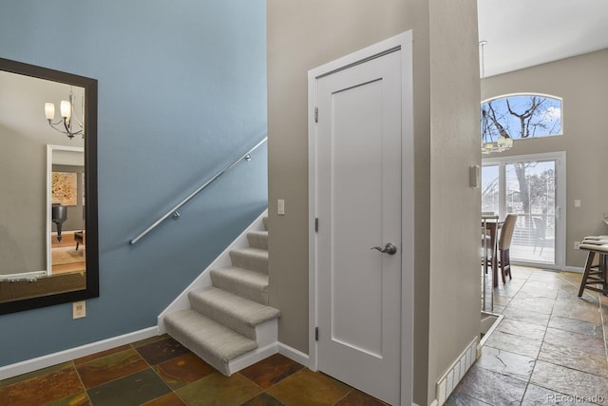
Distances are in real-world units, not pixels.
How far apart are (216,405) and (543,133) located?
6686 millimetres

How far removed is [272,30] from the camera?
2.56 m

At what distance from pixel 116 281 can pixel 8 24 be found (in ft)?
6.49

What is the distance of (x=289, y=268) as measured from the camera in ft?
7.95

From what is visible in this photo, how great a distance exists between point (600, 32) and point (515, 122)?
1.77 metres

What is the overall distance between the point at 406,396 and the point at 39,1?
355cm

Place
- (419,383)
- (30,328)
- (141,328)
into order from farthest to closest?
(141,328), (30,328), (419,383)

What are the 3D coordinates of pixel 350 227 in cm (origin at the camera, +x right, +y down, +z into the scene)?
(30, 16, 204)

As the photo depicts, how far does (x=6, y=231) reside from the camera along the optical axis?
7.09 feet

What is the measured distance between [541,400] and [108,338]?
309cm

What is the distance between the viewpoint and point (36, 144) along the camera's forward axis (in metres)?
2.27

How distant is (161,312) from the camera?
9.45 ft

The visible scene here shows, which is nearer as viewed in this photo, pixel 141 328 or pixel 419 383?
pixel 419 383

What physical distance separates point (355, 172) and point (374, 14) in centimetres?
95

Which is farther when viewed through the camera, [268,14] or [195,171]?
[195,171]

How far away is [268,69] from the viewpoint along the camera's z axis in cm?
260

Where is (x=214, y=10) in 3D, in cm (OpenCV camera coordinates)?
(-93, -200, 326)

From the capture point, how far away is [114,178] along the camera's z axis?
2.59 m

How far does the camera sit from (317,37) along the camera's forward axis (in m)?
2.22

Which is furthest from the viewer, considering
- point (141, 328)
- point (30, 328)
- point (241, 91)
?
point (241, 91)

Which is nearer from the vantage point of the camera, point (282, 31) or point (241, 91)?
point (282, 31)

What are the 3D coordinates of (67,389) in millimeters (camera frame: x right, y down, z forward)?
(-1515, 1195, 2010)

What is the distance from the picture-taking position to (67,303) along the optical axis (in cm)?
237
